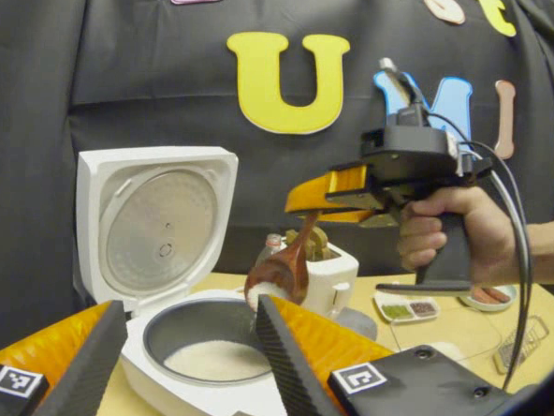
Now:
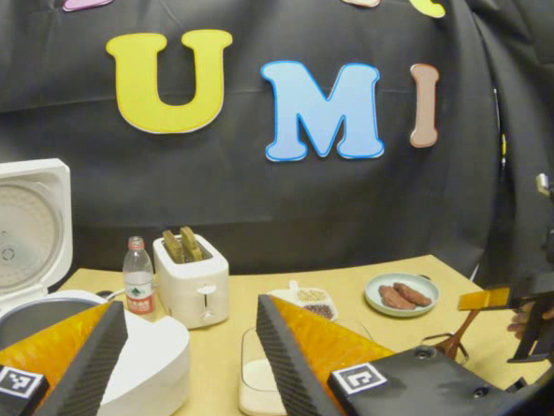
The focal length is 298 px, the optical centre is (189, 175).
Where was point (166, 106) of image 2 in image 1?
[288, 106]
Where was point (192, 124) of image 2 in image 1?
[313, 125]
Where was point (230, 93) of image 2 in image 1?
[347, 98]
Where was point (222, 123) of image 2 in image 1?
[338, 126]
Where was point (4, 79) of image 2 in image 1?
[108, 68]
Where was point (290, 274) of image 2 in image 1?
[389, 277]
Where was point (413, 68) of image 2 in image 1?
[497, 84]
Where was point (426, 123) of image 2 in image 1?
[506, 136]
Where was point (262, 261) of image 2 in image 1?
[365, 264]
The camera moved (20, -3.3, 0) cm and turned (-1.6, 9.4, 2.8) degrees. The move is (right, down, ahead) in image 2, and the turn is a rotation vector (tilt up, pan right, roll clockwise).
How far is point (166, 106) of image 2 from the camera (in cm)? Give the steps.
Same point in image 1: (288, 106)
Lens distortion: too large to triangulate
Depth by eye ~ 80.1 cm
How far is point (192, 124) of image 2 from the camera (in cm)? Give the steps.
Same point in image 1: (313, 125)
Lens distortion: too large to triangulate
Depth by eye ~ 80.6 cm
